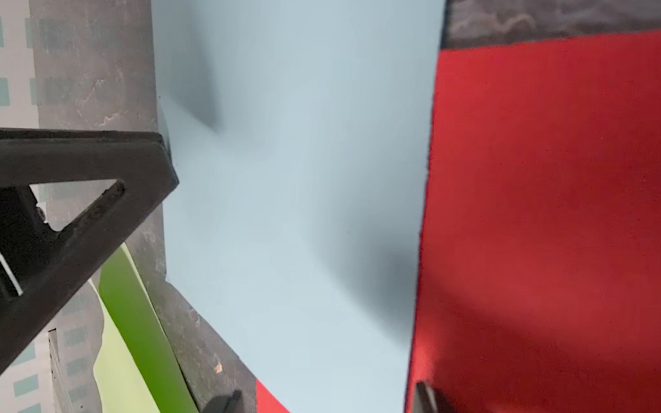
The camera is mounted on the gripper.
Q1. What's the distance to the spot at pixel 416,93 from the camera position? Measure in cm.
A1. 9.0 cm

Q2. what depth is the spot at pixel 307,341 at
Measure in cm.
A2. 13.5 cm

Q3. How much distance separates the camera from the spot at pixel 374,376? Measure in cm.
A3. 11.4 cm

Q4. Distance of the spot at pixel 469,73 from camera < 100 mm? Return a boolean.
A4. true

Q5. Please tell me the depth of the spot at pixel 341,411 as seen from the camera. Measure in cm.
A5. 12.7 cm

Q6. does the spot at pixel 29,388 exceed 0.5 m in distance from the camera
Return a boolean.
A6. true

